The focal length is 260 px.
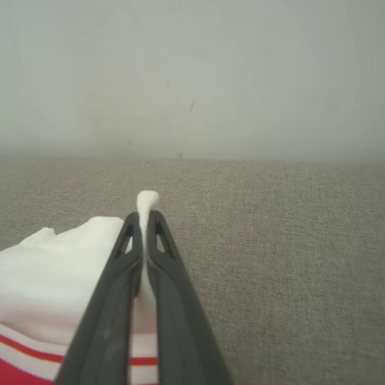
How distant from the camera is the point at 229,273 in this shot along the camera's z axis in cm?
13.8

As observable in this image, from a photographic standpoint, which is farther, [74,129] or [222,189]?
[74,129]

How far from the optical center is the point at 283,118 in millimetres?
375

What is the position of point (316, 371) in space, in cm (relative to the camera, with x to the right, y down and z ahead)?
(4.9, 7.1, 10.4)

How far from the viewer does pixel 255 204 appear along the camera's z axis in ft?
0.57

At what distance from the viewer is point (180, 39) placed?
33.4 cm

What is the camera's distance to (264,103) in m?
0.37

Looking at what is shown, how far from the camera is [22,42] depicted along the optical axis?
370 millimetres

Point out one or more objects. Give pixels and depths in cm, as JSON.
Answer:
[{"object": "pale wall", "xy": [155, 75], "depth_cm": 37.0}]

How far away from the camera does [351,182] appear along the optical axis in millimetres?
183

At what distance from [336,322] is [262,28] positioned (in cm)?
30.5

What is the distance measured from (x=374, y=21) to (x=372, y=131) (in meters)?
0.12

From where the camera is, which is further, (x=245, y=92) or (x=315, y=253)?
(x=245, y=92)

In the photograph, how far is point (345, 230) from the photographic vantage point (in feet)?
0.51

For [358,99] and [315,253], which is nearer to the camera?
[315,253]

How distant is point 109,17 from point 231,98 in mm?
186

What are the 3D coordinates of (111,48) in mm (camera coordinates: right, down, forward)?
(-111, -194, 356)

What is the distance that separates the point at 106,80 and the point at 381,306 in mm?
402
